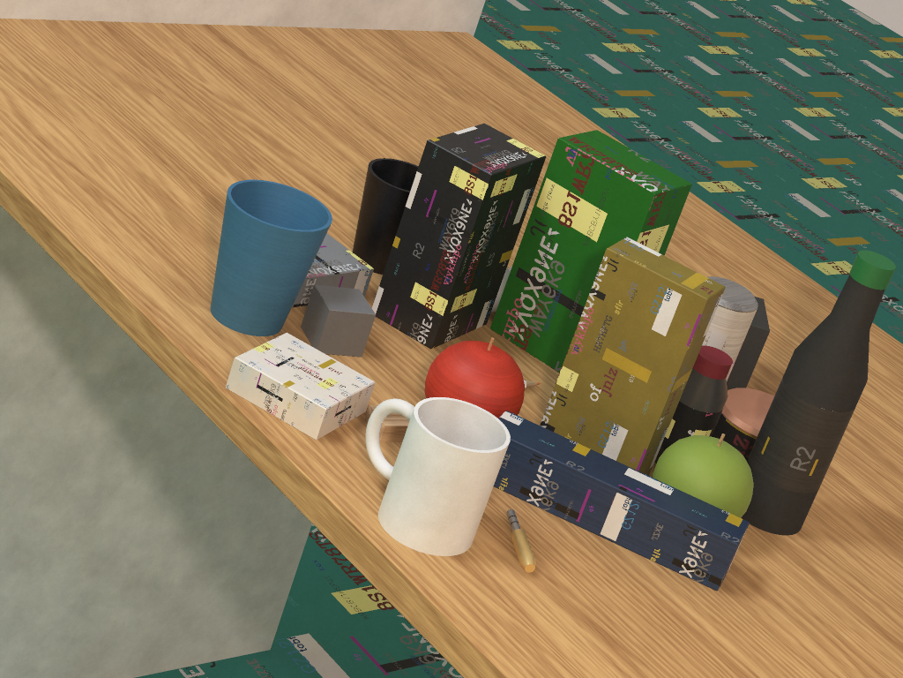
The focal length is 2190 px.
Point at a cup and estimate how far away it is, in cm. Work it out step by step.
Location: (264, 254)
Endpoints: (260, 335), (282, 184)
Apparent size = √((282 − 260)² + (335 − 184)²) = 153 px
Real size ≈ 12.3 cm
Distance from the camera = focal length × real size ÷ apparent size = 2190 × 12.3 ÷ 153 = 176.1 cm
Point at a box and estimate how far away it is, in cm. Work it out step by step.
Location: (631, 354)
Endpoints: (592, 449), (669, 259)
Apparent size = √((669 − 592)² + (449 − 259)²) = 205 px
Real size ≈ 16.2 cm
Distance from the camera = focal length × real size ÷ apparent size = 2190 × 16.2 ÷ 205 = 173.1 cm
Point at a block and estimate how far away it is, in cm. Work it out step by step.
Location: (338, 320)
Endpoints: (327, 353), (348, 287)
Apparent size = √((348 − 327)² + (353 − 287)²) = 69 px
Real size ≈ 5.7 cm
Distance from the camera = focal length × real size ÷ apparent size = 2190 × 5.7 ÷ 69 = 180.9 cm
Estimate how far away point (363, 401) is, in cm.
166.5
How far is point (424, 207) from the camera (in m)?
1.780
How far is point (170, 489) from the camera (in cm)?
267.9
